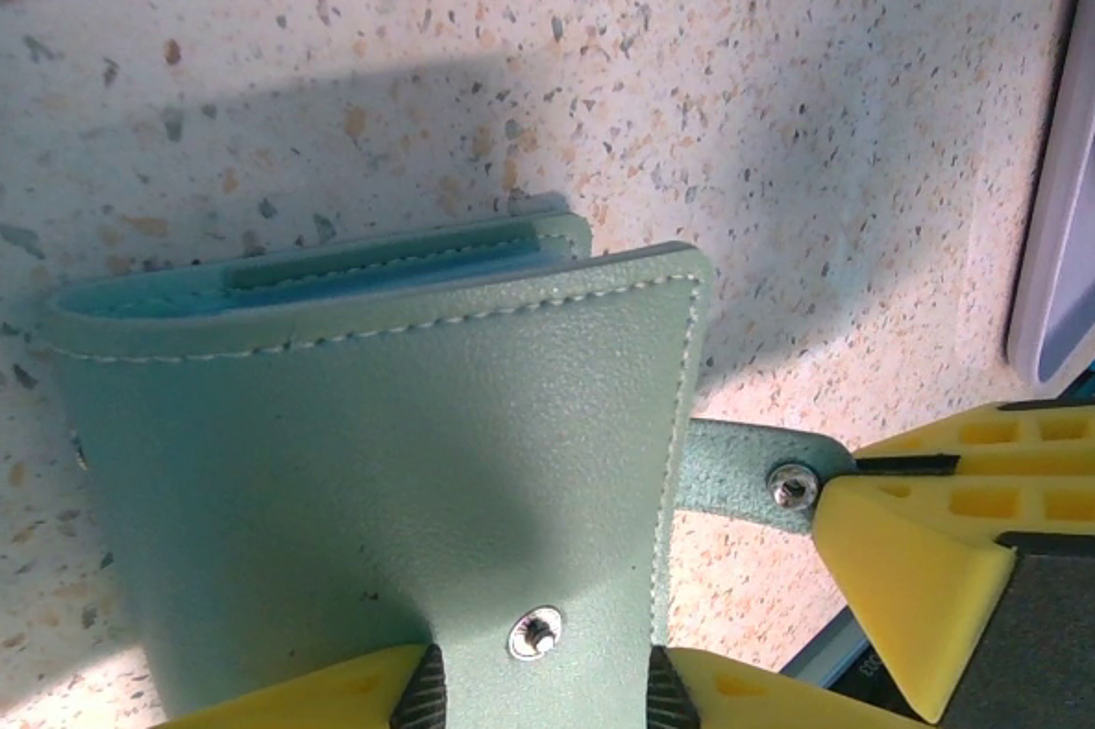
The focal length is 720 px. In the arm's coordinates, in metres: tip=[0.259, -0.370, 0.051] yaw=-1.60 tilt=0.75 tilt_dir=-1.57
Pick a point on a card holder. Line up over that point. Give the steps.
Card holder: pixel (350, 419)
Where the gripper would land: (502, 645)
Gap right in the picture ≈ -0.015 m
Gap up in the picture ≈ 0.039 m
Picture right, in the arm's axes = (cos(yaw), sin(yaw)) = (cos(-1.60), sin(-1.60)) = (-0.029, -1.000)
Picture up, in the arm's axes = (-sin(yaw), cos(yaw)) = (1.000, -0.029)
Move = gap right · picture right + gap up · picture up = -0.015 · (-0.029, -1.000) + 0.039 · (1.000, -0.029) = (0.039, 0.014) m
New position = tip + move = (0.259, -0.370) + (0.039, 0.014) = (0.298, -0.356) m
Length of the move = √(0.039² + 0.014²) = 0.041 m
Lined up before the move (within 0.02 m)? 0.041 ≥ 0.02, so no
